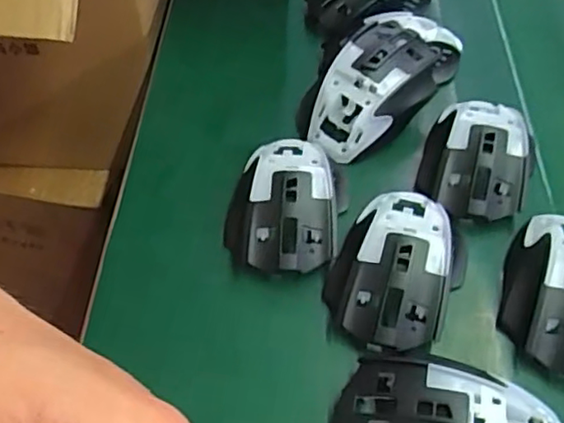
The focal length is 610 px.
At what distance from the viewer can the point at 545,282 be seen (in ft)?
1.134

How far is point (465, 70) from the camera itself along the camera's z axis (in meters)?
0.499

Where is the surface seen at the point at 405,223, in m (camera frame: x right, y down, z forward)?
(0.075, 0.007, 0.374)

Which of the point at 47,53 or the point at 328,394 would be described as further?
the point at 47,53

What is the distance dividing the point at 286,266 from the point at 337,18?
254 mm

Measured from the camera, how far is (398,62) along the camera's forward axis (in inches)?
17.02

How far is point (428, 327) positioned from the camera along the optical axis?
34.8 cm

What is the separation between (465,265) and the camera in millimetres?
385

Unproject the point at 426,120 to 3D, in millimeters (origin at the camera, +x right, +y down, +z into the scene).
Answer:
(115, -72, 487)

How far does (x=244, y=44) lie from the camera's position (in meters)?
0.533

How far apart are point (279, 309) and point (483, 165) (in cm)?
16.2

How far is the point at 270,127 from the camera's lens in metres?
0.471

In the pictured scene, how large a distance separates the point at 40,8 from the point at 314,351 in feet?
0.914

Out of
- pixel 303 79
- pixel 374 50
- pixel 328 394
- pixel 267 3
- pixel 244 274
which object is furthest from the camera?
pixel 267 3

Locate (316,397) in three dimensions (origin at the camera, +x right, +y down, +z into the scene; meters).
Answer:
(0.020, 0.108, 0.355)

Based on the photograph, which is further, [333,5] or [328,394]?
[333,5]

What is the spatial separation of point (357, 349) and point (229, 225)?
0.113 m

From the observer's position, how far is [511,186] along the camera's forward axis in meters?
0.399

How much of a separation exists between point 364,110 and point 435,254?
12.6cm

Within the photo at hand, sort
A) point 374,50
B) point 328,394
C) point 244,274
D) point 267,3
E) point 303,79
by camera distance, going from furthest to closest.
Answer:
point 267,3 > point 303,79 > point 374,50 > point 244,274 > point 328,394

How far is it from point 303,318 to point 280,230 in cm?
5.6

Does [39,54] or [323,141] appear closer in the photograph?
[323,141]

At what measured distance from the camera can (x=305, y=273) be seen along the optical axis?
0.383 metres
